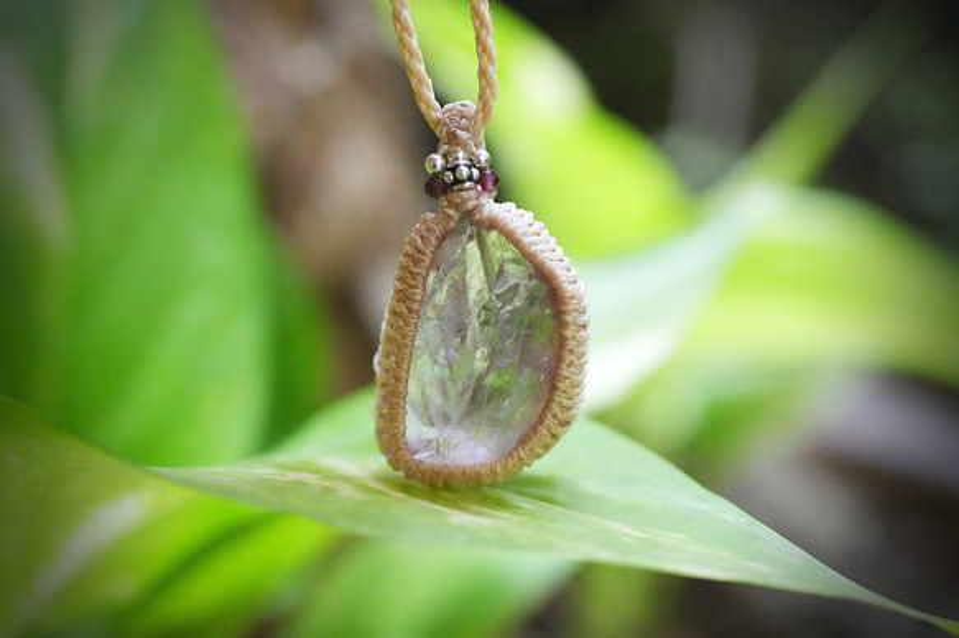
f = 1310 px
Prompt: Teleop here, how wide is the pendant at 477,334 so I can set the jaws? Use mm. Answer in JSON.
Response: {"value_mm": 23}

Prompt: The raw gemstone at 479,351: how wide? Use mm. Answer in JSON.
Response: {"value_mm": 16}

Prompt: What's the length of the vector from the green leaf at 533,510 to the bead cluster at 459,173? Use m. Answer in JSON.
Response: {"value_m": 0.04}

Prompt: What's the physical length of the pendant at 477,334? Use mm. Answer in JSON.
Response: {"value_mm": 41}

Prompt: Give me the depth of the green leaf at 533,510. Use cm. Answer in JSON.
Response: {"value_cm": 14}

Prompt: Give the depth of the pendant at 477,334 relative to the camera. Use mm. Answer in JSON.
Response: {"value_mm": 151}

